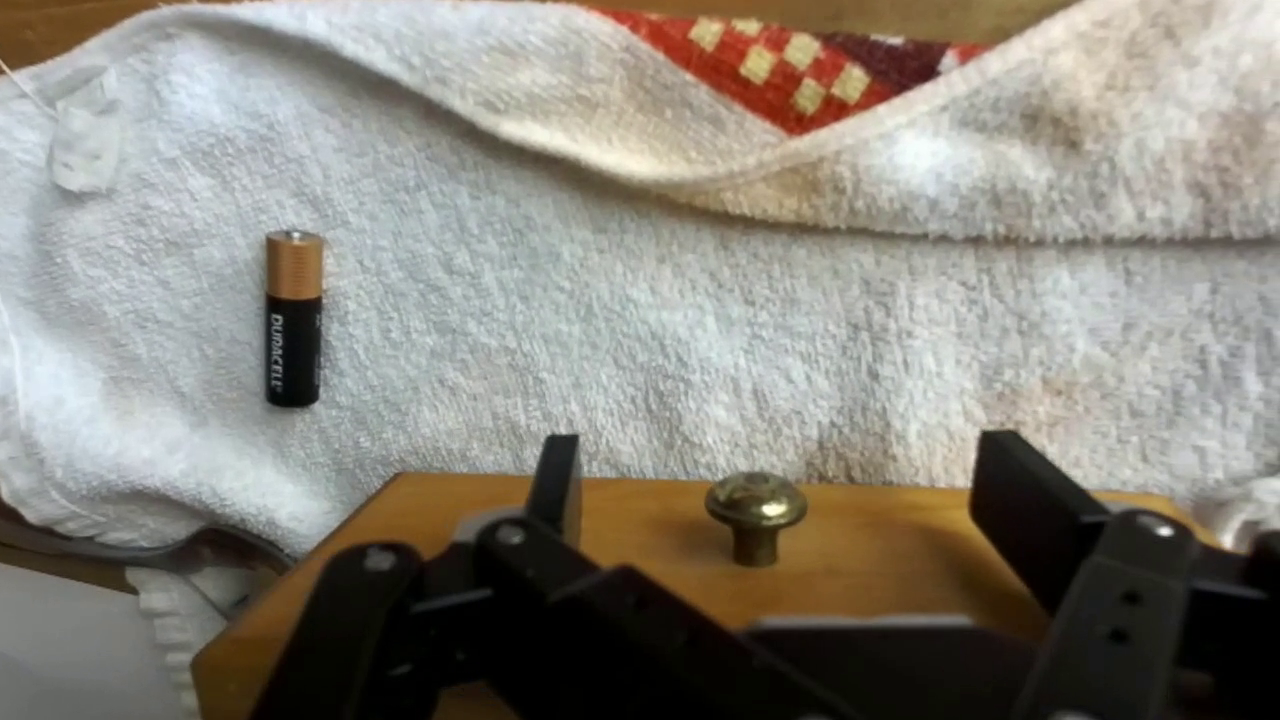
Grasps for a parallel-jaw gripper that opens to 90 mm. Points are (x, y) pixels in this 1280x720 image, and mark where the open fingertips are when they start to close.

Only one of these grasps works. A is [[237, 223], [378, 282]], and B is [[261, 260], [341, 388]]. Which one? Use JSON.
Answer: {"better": "A", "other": "slips"}

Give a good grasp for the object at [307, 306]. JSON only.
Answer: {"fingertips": [[245, 305], [360, 334]]}

